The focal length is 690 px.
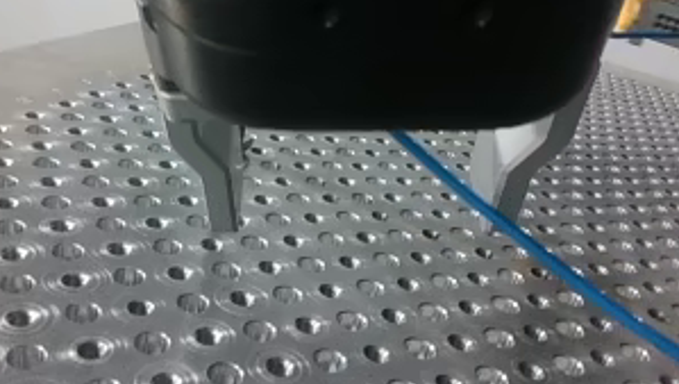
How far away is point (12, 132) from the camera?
0.252 metres

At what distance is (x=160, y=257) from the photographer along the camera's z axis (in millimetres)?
202

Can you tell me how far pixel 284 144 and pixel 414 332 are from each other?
13.0 cm

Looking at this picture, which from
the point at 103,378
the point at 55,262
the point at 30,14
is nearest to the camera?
the point at 103,378

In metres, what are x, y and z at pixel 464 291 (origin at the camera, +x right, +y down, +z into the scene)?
(0.040, 0.032, 0.225)

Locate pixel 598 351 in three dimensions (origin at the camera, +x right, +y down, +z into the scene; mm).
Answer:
(78, 48, 213)

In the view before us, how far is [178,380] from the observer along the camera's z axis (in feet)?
0.522

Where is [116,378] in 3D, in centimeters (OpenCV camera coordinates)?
(-5.0, 4.2, 15.5)

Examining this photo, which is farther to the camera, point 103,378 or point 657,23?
point 657,23

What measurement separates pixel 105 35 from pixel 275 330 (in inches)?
10.43

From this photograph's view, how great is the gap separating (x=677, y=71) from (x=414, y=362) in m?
1.018

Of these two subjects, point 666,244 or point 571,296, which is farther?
point 666,244

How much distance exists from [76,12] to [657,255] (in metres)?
1.329

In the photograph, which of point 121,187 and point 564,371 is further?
point 121,187

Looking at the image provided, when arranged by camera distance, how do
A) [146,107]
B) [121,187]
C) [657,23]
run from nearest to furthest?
[121,187] < [146,107] < [657,23]

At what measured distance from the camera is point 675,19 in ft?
1.125

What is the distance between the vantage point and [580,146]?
0.401m

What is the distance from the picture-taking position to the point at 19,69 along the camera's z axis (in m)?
0.311

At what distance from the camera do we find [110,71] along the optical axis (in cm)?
33.5

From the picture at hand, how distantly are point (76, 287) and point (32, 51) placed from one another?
0.200 m

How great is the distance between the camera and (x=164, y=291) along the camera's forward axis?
188mm

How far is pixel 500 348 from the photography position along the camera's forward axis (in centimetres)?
20.2

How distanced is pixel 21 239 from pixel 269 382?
0.279ft
